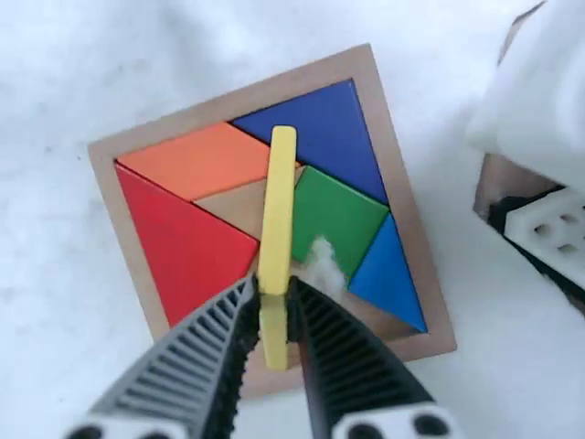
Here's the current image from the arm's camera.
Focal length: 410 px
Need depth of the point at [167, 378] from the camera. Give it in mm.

Around 86 millimetres.

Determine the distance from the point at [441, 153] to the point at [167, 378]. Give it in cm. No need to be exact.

Somewhere around 12 centimetres.

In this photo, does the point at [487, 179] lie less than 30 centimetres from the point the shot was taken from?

Yes.

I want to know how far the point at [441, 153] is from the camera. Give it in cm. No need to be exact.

15 centimetres from the camera.

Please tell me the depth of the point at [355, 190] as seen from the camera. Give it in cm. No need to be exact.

Its depth is about 15 centimetres.

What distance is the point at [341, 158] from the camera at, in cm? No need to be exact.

Roughly 15 centimetres.

